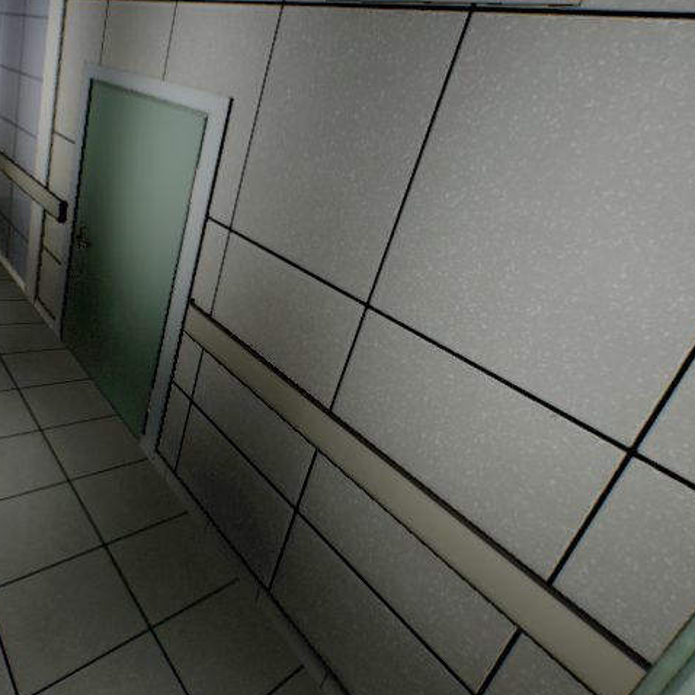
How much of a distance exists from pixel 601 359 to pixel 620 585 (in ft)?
1.97

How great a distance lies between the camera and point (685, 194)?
1155mm

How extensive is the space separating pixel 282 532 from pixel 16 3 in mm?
5281

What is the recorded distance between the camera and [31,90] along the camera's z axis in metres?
3.87

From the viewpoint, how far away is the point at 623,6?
1.18m

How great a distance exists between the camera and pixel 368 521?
1.87 m

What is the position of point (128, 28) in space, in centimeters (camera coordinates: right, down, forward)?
(-138, -202, 271)

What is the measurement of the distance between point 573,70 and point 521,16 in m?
0.24

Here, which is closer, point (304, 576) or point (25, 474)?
point (304, 576)

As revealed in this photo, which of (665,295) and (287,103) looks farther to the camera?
(287,103)

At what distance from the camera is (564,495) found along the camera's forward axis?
1.40 m

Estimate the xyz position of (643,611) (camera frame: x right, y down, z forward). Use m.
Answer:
(0.76, 0.68, 1.32)

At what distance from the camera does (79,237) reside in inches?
131

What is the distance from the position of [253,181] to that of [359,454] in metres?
1.31

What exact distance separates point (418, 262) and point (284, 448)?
41.7 inches

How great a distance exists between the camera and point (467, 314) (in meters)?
1.52

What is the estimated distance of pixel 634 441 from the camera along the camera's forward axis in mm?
1283

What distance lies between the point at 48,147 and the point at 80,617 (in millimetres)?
3560

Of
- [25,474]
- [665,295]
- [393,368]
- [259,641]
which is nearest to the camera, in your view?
[665,295]

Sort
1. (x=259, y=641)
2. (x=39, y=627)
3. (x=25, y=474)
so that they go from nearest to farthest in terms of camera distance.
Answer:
(x=39, y=627) → (x=259, y=641) → (x=25, y=474)

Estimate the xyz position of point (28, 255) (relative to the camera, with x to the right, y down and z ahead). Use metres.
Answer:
(-3.05, -0.88, 4.15)

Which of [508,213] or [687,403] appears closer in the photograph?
[687,403]

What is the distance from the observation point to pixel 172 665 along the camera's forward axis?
76.8 inches
